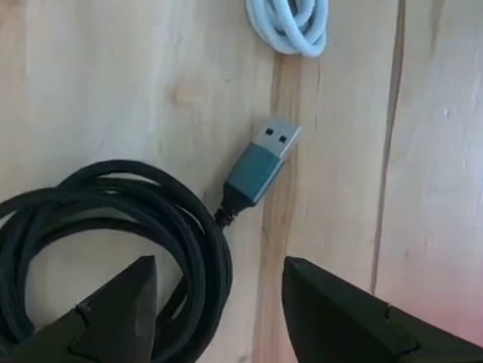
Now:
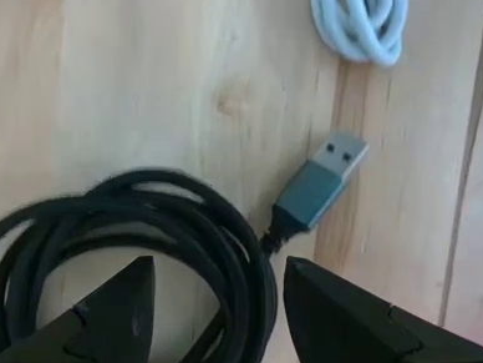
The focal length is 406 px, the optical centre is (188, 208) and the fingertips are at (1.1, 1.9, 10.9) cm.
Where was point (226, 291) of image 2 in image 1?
[186, 261]
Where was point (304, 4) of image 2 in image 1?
[240, 5]
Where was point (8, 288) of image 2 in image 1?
out of view
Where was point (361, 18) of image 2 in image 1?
[287, 16]
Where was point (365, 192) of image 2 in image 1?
[301, 167]
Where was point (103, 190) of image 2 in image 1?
[74, 181]
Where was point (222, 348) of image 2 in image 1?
[186, 307]
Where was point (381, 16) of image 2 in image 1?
[306, 14]
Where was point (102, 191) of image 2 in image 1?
[73, 182]
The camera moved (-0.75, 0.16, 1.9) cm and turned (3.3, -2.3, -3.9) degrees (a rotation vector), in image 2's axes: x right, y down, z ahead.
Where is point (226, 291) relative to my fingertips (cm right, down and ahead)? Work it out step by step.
Match in image 1: (186, 261)
Lens distortion: small
Without the rotation = (186, 261) rotated by (-3.3, 2.3, 3.9) degrees = (198, 285)
Parallax in x = 198 - 226 = -28 px
Pixels from centre = 198 - 188 = 10 px
Depth = (focal length * move right - pixels from centre * move ahead) / parallax = (406 * (-0.75) - 10 * 1.9) / (-28) = (-304.5 - 19) / (-28) = -323.5 / (-28) = 11.6 cm
Right of the camera = (x - centre x) * depth / focal length = (226 - 188) * 11.6 / 406 = 1.1 cm
Down from the camera = (y - centre y) * depth / focal length = (291 - 208) * 11.6 / 406 = 2.4 cm
From the fingertips = (right, down, depth) - fingertips = (1.1, 2.4, 11.6) - (1.1, 1.9, 10.9) = (0.0, 0.5, 0.7) cm
Between the fingers? yes
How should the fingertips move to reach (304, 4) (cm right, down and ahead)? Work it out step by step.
Match in image 1: (240, 5)
Lens distortion: small
Without the rotation = (240, 5) rotated by (-3.3, 2.3, 3.9) degrees = (268, 37)
Parallax in x = 268 - 304 = -36 px
Pixels from centre = 268 - 188 = 80 px
Depth = (focal length * move right - pixels from centre * move ahead) / parallax = (406 * (-0.75) - 80 * 1.9) / (-36) = (-304.5 - 152) / (-36) = -456.5 / (-36) = 12.7 cm
Right of the camera = (x - centre x) * depth / focal length = (304 - 188) * 12.7 / 406 = 3.6 cm
Down from the camera = (y - centre y) * depth / focal length = (4 - 208) * 12.7 / 406 = -6.4 cm
From the fingertips = (right, down, depth) - fingertips = (3.6, -6.4, 12.7) - (1.1, 1.9, 10.9) = (2.5, -8.3, 1.8) cm
Between the fingers? no
